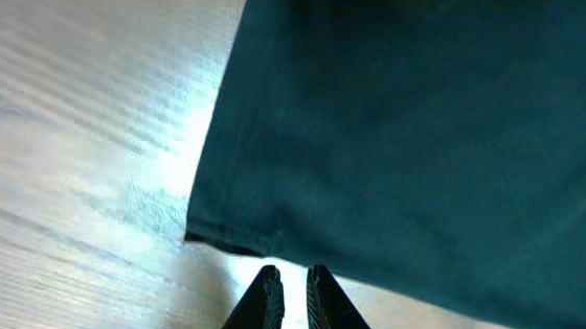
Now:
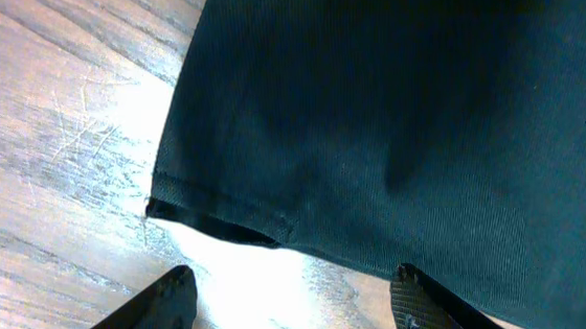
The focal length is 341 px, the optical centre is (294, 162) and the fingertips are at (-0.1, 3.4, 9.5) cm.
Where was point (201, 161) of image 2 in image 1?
[214, 209]
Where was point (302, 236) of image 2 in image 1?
[278, 250]
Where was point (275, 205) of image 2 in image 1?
[260, 233]
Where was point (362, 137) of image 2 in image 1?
[316, 188]
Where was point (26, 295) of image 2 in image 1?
[116, 286]
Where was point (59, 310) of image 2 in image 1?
[135, 296]
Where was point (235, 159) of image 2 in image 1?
[234, 207]
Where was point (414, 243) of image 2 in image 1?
[354, 253]
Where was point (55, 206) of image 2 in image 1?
[132, 235]
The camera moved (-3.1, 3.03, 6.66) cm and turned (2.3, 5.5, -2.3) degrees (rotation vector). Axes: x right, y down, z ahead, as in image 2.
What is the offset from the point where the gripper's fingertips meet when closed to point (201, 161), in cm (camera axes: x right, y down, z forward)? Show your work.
Same point in image 1: (214, 209)
Lens distortion: small
With the camera's turn undone = (214, 209) rotated by (-2.3, -5.5, 2.3) degrees = (176, 221)
Parallax in y = 221 − 161 = 60 px
Pixels from centre = 221 − 162 = 59 px
Depth = (focal length × move down − pixels from centre × move ahead) / parallax = (341 × 3.03 − 59 × 6.66) / 60 = (1033.23 − 392.94) / 60 = 640.29 / 60 = 10.7 cm
Right of the camera = (x − centre x) × depth / focal length = (201 − 294) × 10.7 / 341 = -2.9 cm
Down from the camera = (y − centre y) × depth / focal length = (161 − 162) × 10.7 / 341 = 0.0 cm
Offset = (right, down, depth) − fingertips = (-2.9, 0.0, 10.7) − (-0.1, 3.4, 9.5) = (-2.8, -3.4, 1.2) cm
Between the fingers? no
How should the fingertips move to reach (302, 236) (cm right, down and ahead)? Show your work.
Same point in image 1: (278, 250)
Lens distortion: small
With the camera's turn undone = (278, 250) rotated by (-2.3, -5.5, 2.3) degrees = (241, 264)
Parallax in x = 241 − 302 = -61 px
Pixels from centre = 241 − 294 = -53 px
Depth = (focal length × move right − pixels from centre × move ahead) / parallax = (341 × (-3.1) − (-53) × 6.66) / (-61) = (-1057.1 − (-352.98)) / (-61) = -704.12 / (-61) = 11.5 cm
Right of the camera = (x − centre x) × depth / focal length = (302 − 294) × 11.5 / 341 = 0.3 cm
Down from the camera = (y − centre y) × depth / focal length = (236 − 162) × 11.5 / 341 = 2.5 cm
Offset = (right, down, depth) − fingertips = (0.3, 2.5, 11.5) − (-0.1, 3.4, 9.5) = (0.4, -0.9, 2.0) cm
Between the fingers? no
